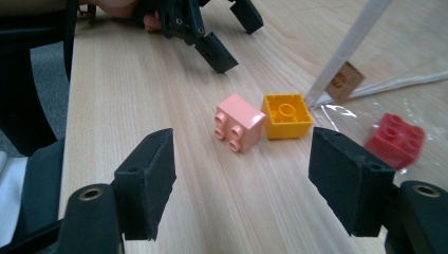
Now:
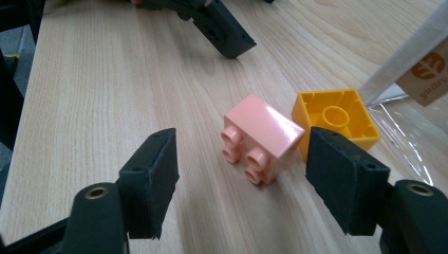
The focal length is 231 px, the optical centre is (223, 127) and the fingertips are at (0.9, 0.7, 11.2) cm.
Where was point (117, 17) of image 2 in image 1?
[134, 39]
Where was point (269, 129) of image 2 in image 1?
[245, 114]
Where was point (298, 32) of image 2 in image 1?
[269, 56]
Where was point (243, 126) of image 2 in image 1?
[228, 112]
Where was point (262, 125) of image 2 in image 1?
[240, 111]
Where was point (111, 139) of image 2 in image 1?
[136, 124]
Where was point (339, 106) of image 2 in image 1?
[290, 104]
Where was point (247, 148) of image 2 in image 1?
[231, 126]
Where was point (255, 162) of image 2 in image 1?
[235, 133]
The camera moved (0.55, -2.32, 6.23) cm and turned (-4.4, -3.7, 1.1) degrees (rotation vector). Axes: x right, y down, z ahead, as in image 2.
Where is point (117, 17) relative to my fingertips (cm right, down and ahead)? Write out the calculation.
In image 1: (134, 39)
Lens distortion: small
Without the rotation = (134, 39) rotated by (4.4, 3.7, -1.1) degrees = (146, 22)
Disparity in x = 146 - 117 = 29 px
Pixels from centre = 146 - 223 = -77 px
Depth = (focal length × move right - pixels from centre × move ahead) / disparity = (231 × 0.55 - (-77) × 6.23) / 29 = (127.05 - (-479.71)) / 29 = 606.76 / 29 = 20.9 cm
Right of the camera = (x - centre x) × depth / focal length = (117 - 223) × 20.9 / 231 = -9.6 cm
Down from the camera = (y - centre y) × depth / focal length = (17 - 127) × 20.9 / 231 = -10.0 cm
Offset = (right, down, depth) - fingertips = (-9.6, -10.0, 20.9) - (0.9, 0.7, 11.2) = (-10.5, -10.7, 9.7) cm
Between the fingers? no
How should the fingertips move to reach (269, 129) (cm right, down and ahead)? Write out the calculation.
In image 1: (245, 114)
Lens distortion: small
Without the rotation = (245, 114) rotated by (4.4, 3.7, -1.1) degrees = (260, 95)
Disparity in y = 95 - 129 = -34 px
Pixels from centre = 95 - 127 = -32 px
Depth = (focal length × move down - pixels from centre × move ahead) / disparity = (231 × (-2.32) - (-32) × 6.23) / (-34) = (-535.92 - (-199.36)) / (-34) = -336.56 / (-34) = 9.9 cm
Right of the camera = (x - centre x) × depth / focal length = (269 - 223) × 9.9 / 231 = 2.0 cm
Down from the camera = (y - centre y) × depth / focal length = (129 - 127) × 9.9 / 231 = 0.1 cm
Offset = (right, down, depth) - fingertips = (2.0, 0.1, 9.9) - (0.9, 0.7, 11.2) = (1.1, -0.6, -1.3) cm
Between the fingers? yes
